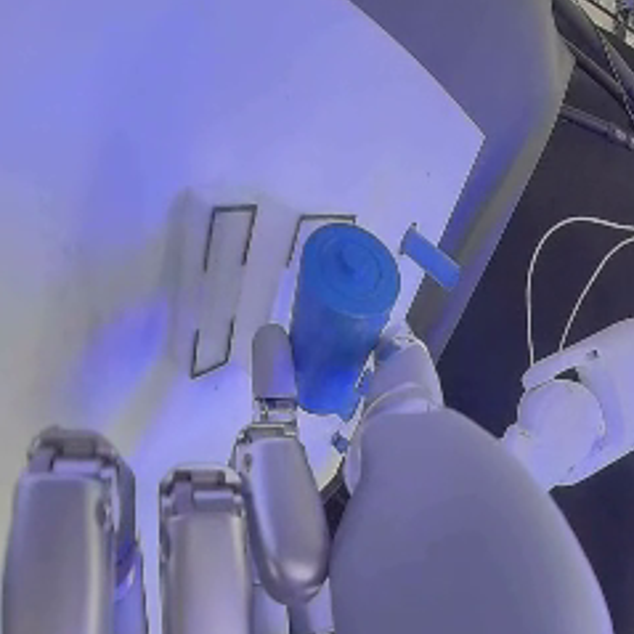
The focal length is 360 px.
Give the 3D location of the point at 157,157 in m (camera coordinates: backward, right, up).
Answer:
(-0.099, -0.046, 0.039)

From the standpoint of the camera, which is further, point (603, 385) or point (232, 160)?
point (603, 385)

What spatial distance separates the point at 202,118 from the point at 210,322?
5.8 cm

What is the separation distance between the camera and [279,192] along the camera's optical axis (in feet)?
0.472

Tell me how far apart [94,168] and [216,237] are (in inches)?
1.69

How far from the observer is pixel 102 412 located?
0.377 feet

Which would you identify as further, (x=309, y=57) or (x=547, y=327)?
(x=547, y=327)

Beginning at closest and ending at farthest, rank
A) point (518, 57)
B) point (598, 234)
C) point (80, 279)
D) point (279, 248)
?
1. point (80, 279)
2. point (279, 248)
3. point (518, 57)
4. point (598, 234)

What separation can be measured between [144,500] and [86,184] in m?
0.121

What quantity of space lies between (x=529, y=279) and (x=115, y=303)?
704 mm

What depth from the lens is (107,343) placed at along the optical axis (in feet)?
0.354

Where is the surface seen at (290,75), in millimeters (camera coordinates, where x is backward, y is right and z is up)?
(-122, -10, 70)

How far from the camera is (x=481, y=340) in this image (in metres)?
0.685

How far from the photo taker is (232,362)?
0.489 feet

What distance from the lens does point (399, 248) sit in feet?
0.825

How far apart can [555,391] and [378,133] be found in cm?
26.3

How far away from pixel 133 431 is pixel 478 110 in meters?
0.291

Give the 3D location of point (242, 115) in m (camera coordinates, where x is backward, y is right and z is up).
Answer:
(-0.115, -0.025, 0.054)

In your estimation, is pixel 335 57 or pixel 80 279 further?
pixel 335 57

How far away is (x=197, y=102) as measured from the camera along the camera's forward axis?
0.101 m

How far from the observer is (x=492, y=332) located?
2.196 ft

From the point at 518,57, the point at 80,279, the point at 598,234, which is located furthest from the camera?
the point at 598,234

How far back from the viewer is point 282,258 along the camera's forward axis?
14.2 centimetres
